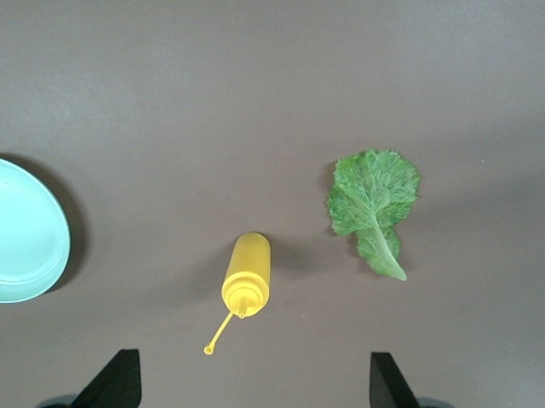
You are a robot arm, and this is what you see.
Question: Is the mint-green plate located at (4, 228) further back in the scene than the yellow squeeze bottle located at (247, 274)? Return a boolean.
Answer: true

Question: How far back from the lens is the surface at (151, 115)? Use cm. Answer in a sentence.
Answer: Measured from the camera, the surface at (151, 115) is 48.6 cm away.

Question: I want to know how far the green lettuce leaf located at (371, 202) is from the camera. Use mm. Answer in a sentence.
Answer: The estimated depth of the green lettuce leaf located at (371, 202) from the camera is 483 mm.

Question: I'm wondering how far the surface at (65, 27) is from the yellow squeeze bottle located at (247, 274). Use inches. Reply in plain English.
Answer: Straight-line distance, the yellow squeeze bottle located at (247, 274) to the surface at (65, 27): 14.0 in.

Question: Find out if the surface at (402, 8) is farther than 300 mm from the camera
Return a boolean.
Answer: true

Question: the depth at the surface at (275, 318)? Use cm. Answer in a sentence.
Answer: Measured from the camera, the surface at (275, 318) is 55.2 cm away.

